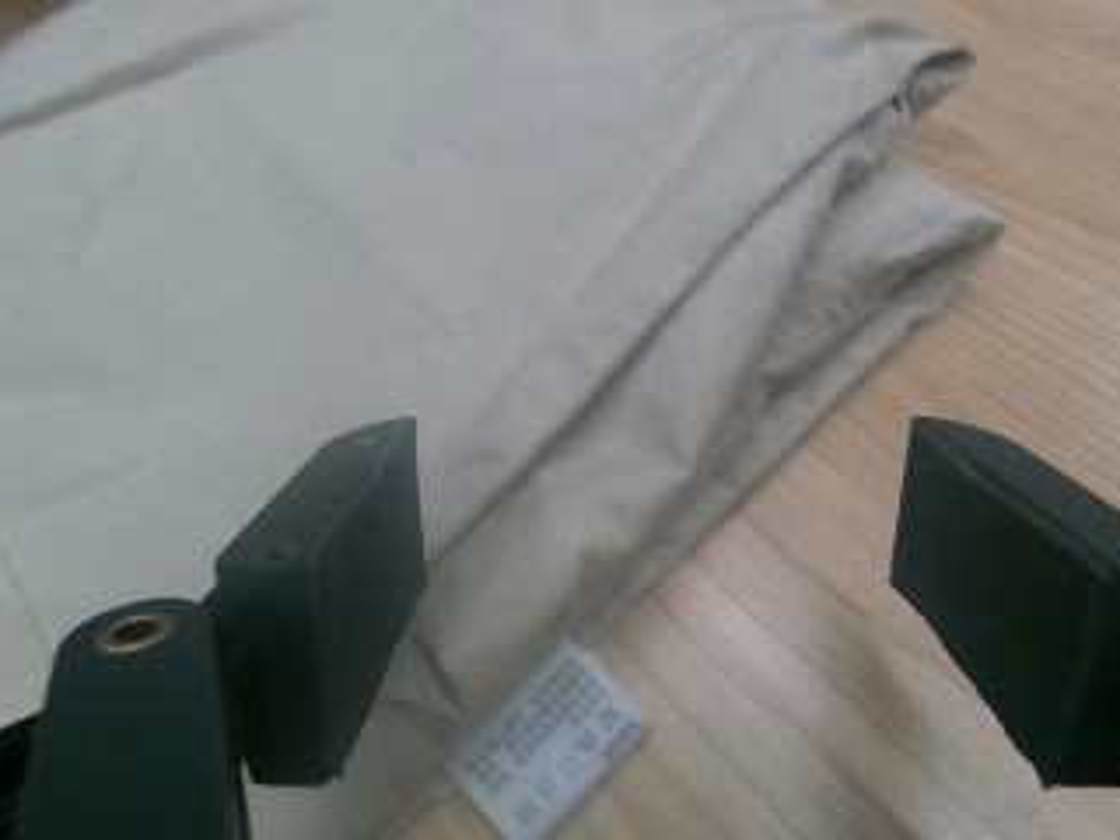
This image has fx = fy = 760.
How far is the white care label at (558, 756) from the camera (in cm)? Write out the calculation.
Actual size ~ 1.6 cm
Opposite edges: (509, 705), (589, 789)
Size in the image = sqrt((589 - 509)**2 + (789 - 705)**2) = 116 px
Depth = focal length * actual size / size in the image = 760 * 1.6 / 116 = 10.5 cm
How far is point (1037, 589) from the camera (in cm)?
7.1
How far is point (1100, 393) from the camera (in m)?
0.141
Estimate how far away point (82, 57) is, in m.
0.166
